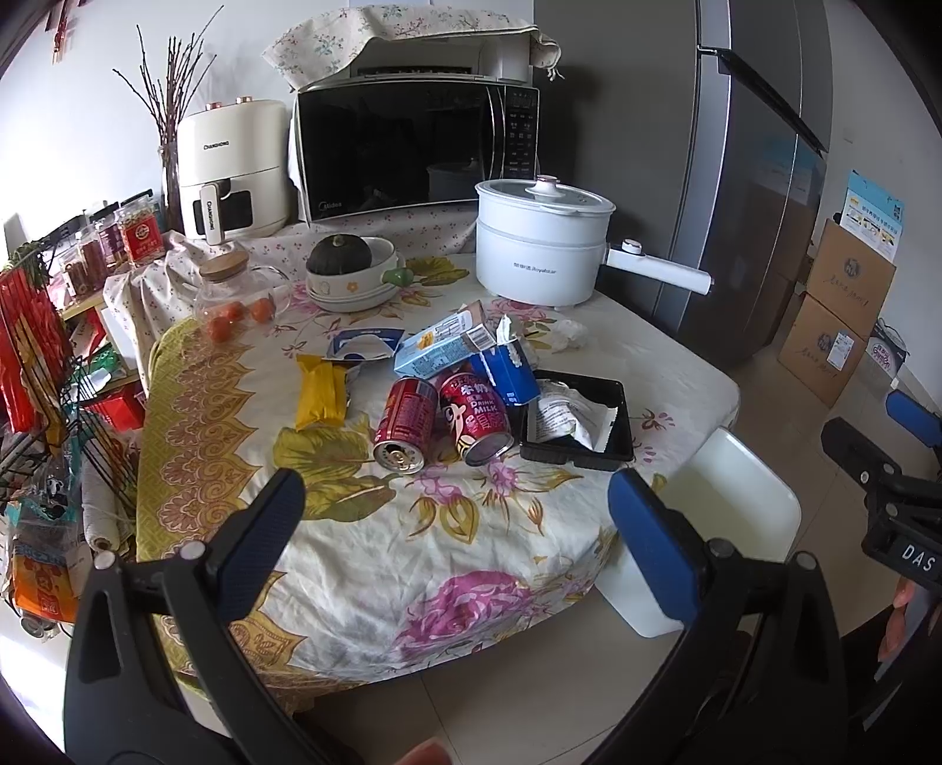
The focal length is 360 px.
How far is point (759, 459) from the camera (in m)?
0.374
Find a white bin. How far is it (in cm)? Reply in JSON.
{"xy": [727, 492], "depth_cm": 42.8}
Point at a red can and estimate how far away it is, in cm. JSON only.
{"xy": [476, 412], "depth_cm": 33.1}
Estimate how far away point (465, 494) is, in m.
0.321
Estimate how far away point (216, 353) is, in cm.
47.4
